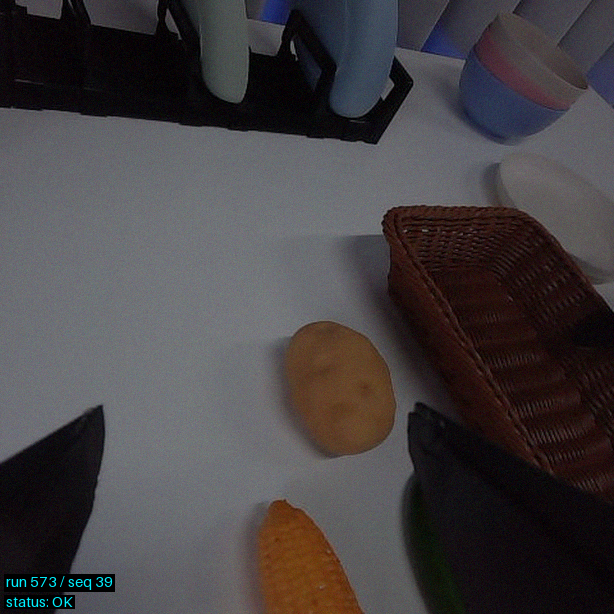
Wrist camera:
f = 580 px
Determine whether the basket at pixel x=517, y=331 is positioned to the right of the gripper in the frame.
Yes
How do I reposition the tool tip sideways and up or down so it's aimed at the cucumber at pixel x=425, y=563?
Right: 9.7 cm, down: 18.6 cm
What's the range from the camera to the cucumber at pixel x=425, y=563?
33.9 cm
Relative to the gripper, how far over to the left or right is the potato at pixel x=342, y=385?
Right: 5.0 cm
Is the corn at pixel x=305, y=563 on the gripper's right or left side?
Right
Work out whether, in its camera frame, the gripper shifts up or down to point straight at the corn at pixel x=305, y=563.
Down
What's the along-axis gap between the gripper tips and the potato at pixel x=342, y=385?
19.3 cm
